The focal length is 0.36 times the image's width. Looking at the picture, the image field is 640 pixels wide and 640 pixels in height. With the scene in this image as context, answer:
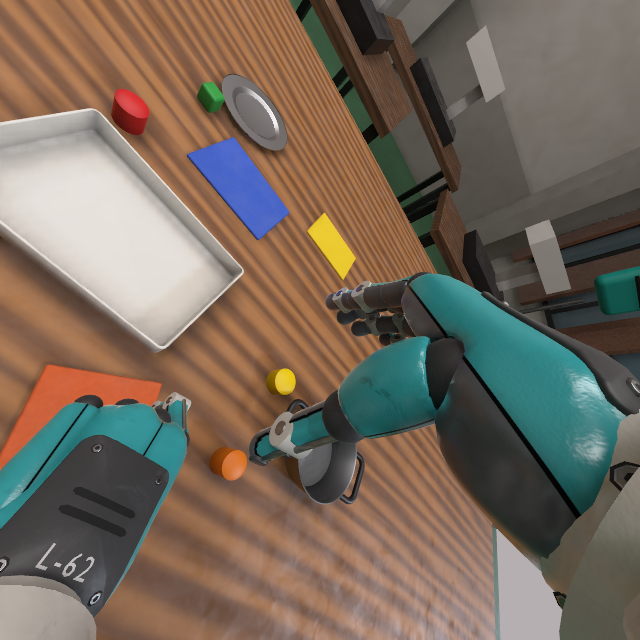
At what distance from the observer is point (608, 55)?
2.581m

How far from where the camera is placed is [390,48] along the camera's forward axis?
171.3 centimetres

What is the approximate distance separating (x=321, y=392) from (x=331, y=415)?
0.427 m

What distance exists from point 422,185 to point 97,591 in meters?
3.217

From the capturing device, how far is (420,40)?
2941 millimetres

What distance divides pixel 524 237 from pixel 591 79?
176.2 cm

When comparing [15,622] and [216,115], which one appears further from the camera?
[216,115]

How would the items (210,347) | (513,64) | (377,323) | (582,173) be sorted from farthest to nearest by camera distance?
(582,173) → (513,64) → (210,347) → (377,323)

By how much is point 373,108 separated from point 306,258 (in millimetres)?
1094

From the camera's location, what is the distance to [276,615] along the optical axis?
1.097ft

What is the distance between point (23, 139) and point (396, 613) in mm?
896

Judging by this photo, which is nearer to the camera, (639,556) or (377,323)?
(639,556)

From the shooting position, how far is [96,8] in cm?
34.8

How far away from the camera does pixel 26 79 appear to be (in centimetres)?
27.8

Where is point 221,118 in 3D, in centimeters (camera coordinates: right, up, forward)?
(-17.8, 36.3, 45.9)

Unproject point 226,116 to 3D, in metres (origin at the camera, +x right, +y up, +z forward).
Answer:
(-0.172, 0.375, 0.469)

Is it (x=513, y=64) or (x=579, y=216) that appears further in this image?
(x=579, y=216)

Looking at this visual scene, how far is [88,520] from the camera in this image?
7.5 centimetres

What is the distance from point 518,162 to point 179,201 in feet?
14.807

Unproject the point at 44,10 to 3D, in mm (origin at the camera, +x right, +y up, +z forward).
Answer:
(-329, 370, 305)

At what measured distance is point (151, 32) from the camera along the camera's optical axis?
39.9cm

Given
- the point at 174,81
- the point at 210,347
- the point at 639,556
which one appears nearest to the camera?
the point at 639,556

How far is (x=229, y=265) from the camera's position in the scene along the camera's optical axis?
0.382 meters
